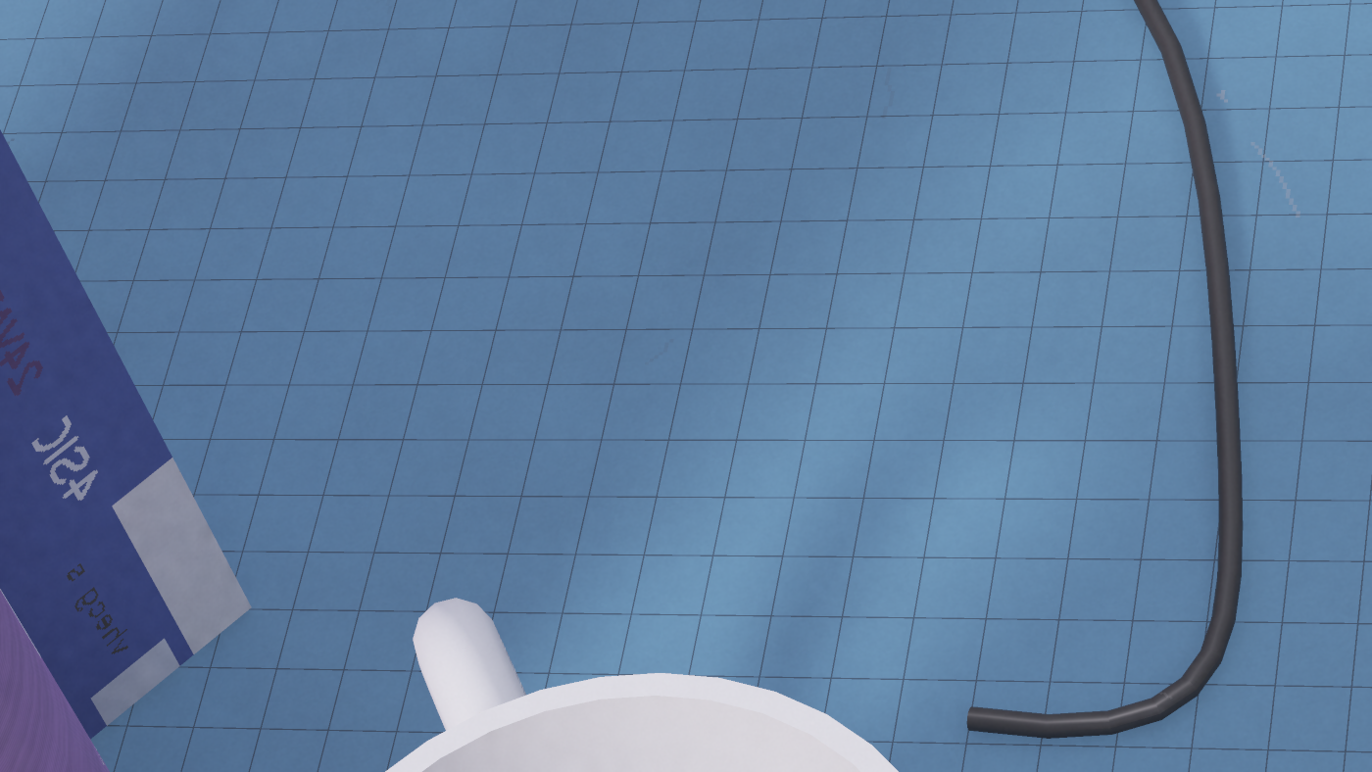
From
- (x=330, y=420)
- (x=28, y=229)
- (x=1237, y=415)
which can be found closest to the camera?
(x=28, y=229)

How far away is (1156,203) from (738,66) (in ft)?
0.23

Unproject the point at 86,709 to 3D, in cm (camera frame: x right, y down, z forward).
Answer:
(-8.1, 4.4, 59.8)

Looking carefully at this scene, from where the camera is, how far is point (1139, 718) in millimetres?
563

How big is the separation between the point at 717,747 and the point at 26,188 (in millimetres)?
115

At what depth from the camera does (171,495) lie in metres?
0.59

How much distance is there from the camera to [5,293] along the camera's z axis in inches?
21.54

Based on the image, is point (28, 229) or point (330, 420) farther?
point (330, 420)

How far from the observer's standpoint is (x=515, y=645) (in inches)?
23.46

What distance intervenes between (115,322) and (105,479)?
7.6 cm

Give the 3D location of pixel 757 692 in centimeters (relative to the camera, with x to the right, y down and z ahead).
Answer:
(0.8, 3.4, 48.7)

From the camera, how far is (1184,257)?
0.61 meters

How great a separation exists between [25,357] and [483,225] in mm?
106

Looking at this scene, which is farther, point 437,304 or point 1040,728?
point 437,304

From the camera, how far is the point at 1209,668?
0.56 meters

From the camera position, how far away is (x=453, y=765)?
49.3cm

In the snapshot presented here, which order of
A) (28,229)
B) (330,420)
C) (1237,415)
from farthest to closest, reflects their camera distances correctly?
(330,420) > (1237,415) > (28,229)

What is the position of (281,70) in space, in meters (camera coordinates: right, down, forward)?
(-0.061, -0.048, 0.673)

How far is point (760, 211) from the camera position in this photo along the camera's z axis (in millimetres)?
634

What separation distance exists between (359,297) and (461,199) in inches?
0.85

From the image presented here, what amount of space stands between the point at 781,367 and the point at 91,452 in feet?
0.33

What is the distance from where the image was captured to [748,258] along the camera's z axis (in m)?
0.63

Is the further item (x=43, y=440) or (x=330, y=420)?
(x=330, y=420)
